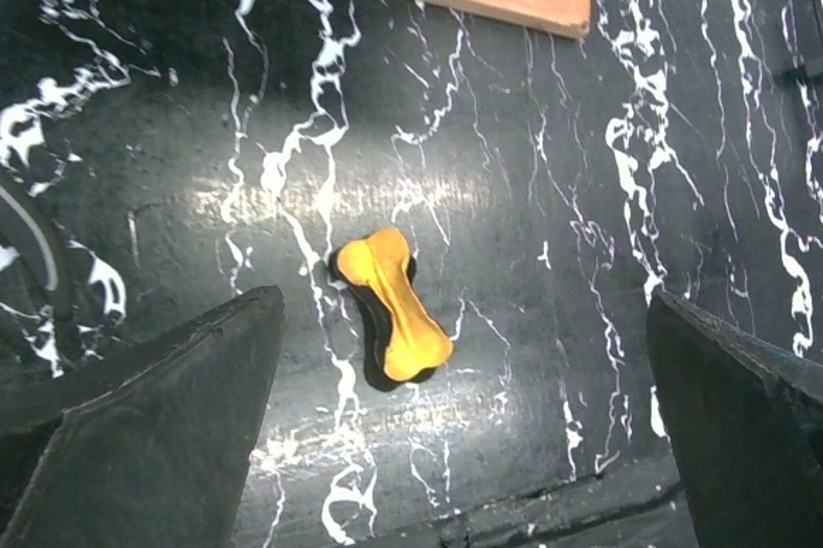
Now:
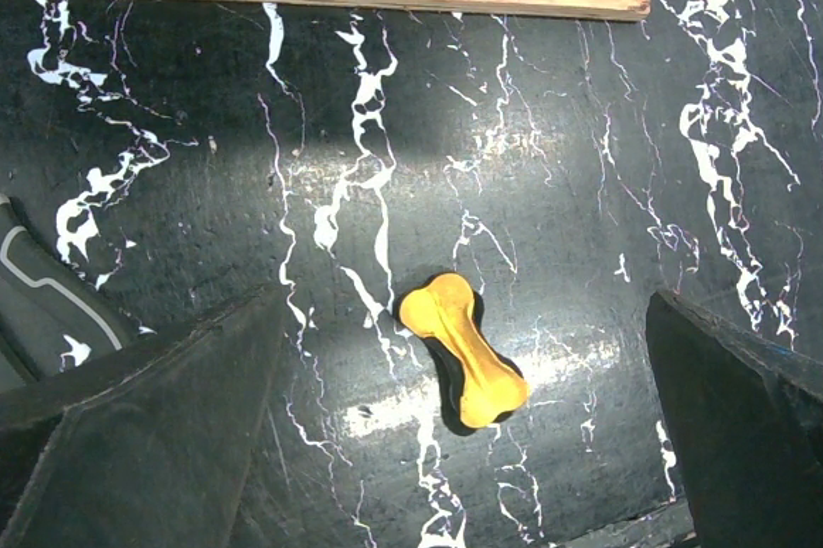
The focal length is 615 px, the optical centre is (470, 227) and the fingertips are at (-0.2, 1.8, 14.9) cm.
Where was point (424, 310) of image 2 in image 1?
[361, 260]
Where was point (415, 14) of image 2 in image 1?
out of view
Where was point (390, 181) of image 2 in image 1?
[340, 141]
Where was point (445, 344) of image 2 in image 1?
[378, 295]
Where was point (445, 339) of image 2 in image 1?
[378, 289]
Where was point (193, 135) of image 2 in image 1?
[155, 65]
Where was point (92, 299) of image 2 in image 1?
[28, 205]
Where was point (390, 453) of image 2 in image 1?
[309, 401]
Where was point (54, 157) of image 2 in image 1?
[7, 60]
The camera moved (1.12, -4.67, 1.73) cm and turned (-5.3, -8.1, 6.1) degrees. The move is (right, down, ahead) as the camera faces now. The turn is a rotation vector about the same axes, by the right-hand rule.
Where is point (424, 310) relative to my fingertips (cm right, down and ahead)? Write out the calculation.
Same point in image 1: (361, 260)
Lens distortion: small
Corrected for the turn = (361, 260) rotated by (5.3, 8.1, -6.1) degrees = (450, 210)
Disparity in y = 210 - 310 = -100 px
Pixels from centre = 210 - 227 = -17 px
Depth = (focal length × move down - pixels from centre × move ahead) / disparity = (615 × (-4.67) - (-17) × 1.73) / (-100) = (-2872.05 - (-29.41)) / (-100) = -2842.64 / (-100) = 28.4 cm
Right of the camera = (x - centre x) × depth / focal length = (424 - 470) × 28.4 / 615 = -2.1 cm
Down from the camera = (y - centre y) × depth / focal length = (310 - 227) × 28.4 / 615 = 3.8 cm
From the fingertips = (right, down, depth) - fingertips = (-2.1, 3.8, 28.4) - (-0.2, 1.8, 14.9) = (-1.9, 2.0, 13.5) cm
Would closing now pinch that exact spot? no
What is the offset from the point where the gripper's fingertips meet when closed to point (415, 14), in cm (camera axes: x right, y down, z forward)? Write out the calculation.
Same point in image 1: out of view, so can't triangulate
Estimated depth ≈ 31.3 cm
Right of the camera = (x - centre x) × depth / focal length = (415 - 470) × 31.3 / 615 = -2.8 cm
Down from the camera = (y - centre y) × depth / focal length = (14 - 227) × 31.3 / 615 = -10.8 cm
From the fingertips = (right, down, depth) - fingertips = (-2.8, -10.8, 31.3) - (-0.2, 1.8, 14.9) = (-2.6, -12.6, 16.4) cm
Would closing now pinch that exact spot? no
